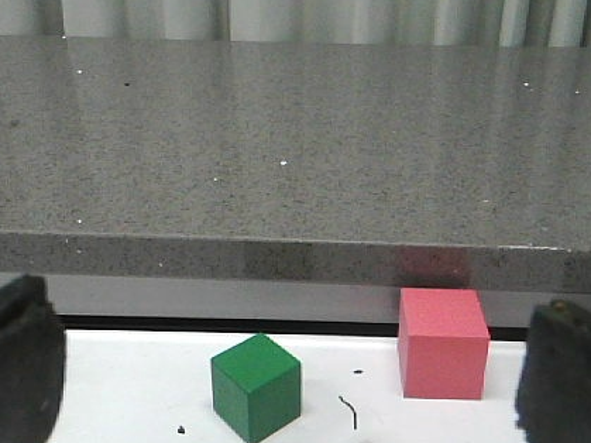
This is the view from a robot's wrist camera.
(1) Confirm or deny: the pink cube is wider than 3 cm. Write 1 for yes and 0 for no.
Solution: 1
